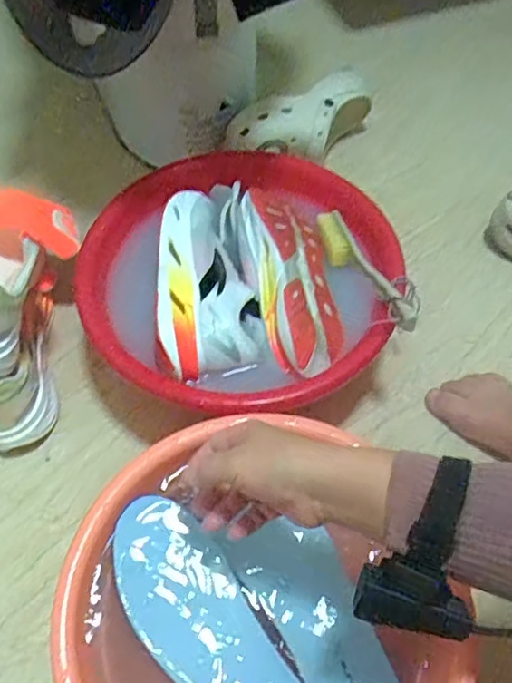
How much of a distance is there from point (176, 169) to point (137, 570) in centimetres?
48.3

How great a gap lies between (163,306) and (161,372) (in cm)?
7.1

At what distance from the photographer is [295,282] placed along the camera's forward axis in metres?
0.64

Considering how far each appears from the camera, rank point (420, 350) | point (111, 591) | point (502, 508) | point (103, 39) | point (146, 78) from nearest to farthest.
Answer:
point (502, 508)
point (111, 591)
point (103, 39)
point (420, 350)
point (146, 78)

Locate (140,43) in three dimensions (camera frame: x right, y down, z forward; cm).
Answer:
(-13.1, -33.6, 66.7)

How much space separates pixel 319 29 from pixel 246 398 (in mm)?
853

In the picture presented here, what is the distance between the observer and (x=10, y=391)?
2.016 ft

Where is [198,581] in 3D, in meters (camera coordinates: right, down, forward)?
(-0.052, 0.219, 0.519)

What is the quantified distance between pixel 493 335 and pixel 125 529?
20.89 inches

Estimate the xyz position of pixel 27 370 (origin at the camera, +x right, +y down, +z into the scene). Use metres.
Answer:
(-0.257, 0.033, 0.648)

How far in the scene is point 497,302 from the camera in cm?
79.7

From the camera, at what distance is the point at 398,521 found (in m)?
0.37

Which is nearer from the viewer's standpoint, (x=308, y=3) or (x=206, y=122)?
(x=206, y=122)

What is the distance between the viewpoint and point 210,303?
0.63m

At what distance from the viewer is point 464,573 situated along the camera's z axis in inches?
13.87

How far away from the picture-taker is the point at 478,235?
0.86 meters

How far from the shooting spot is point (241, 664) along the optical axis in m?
0.49

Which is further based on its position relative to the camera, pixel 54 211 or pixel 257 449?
pixel 54 211

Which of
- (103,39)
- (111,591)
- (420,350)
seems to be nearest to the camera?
(111,591)

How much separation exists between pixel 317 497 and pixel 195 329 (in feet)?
0.90

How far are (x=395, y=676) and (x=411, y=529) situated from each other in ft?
0.68

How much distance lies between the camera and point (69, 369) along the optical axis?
74.1 centimetres
